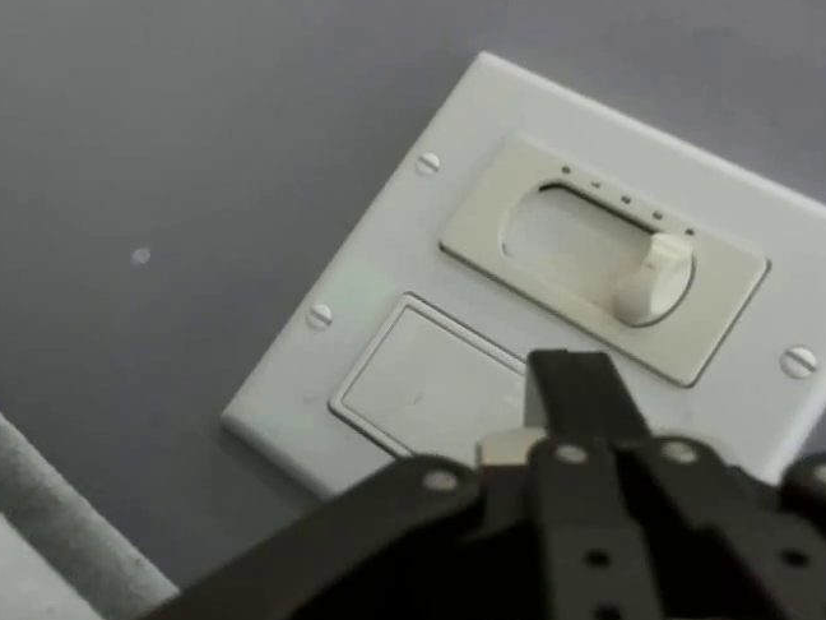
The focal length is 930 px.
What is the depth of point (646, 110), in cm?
22.1
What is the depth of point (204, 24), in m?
0.266
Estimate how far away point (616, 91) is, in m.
0.225
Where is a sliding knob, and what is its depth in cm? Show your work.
Location: (654, 281)
Edges: (625, 325), (685, 240)
Span in the image = √((685 − 625)² + (325 − 240)²) = 104 px
Physical span ≈ 2.2 cm
Distance = focal length × physical span ÷ span in the image = 930 × 2.2 ÷ 104 = 19.7 cm
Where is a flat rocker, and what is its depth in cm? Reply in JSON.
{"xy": [427, 385], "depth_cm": 20.7}
